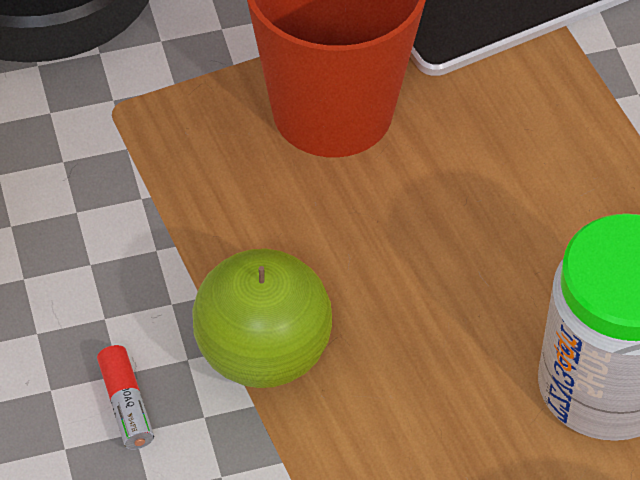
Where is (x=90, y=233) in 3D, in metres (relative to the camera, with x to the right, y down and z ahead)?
(-0.113, -0.003, 1.089)

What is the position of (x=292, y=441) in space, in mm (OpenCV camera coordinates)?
(-13, 93, 1020)

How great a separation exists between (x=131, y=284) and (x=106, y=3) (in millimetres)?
158

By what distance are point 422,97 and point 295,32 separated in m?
0.075

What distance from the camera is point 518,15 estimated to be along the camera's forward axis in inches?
45.88

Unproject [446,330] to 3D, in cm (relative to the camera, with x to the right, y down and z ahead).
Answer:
(6.0, 4.3, 105.7)

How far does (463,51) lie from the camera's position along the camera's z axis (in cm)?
115.0

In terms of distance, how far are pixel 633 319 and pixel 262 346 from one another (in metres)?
0.168

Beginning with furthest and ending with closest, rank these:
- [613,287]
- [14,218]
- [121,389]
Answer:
[14,218]
[121,389]
[613,287]

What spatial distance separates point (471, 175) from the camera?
3.650 ft

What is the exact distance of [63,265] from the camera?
107.7cm

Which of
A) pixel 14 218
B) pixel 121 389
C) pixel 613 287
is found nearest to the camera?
pixel 613 287

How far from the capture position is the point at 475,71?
1153 millimetres

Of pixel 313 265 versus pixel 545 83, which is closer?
pixel 313 265

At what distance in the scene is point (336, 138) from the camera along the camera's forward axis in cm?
110.2

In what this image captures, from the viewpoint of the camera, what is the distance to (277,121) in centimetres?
111.9

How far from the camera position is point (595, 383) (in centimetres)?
98.1

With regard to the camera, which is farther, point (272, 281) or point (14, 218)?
point (14, 218)

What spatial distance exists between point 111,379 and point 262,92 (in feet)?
0.644

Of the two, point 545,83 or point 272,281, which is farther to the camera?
point 545,83

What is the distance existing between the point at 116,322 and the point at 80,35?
0.555 feet

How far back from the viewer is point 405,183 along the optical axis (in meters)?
1.109

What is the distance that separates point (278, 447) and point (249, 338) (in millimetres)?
58
